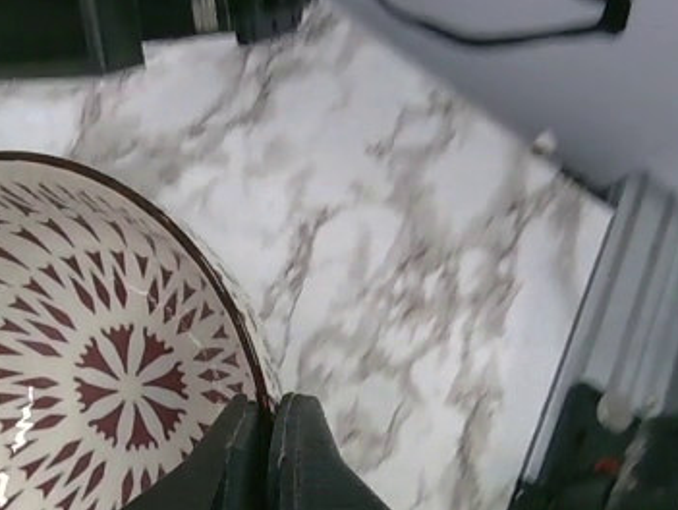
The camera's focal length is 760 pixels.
camera depth of the red-patterned bowl @ x=31, y=358:
7.2 inches
range to the spot at pixel x=568, y=257:
23.3 inches
the spot at pixel x=174, y=74 range from camera:
20.2 inches
depth to the spot at pixel x=478, y=113:
24.0 inches
the spot at pixel x=58, y=234 z-depth:
6.8 inches
distance from the spot at pixel x=174, y=74 to the red-patterned bowl @ x=31, y=358:
14.3 inches
extra camera distance the spot at pixel x=603, y=404 compared to the spot at pixel x=136, y=466:
14.8 inches
the spot at pixel x=192, y=198 range from camera:
19.2 inches
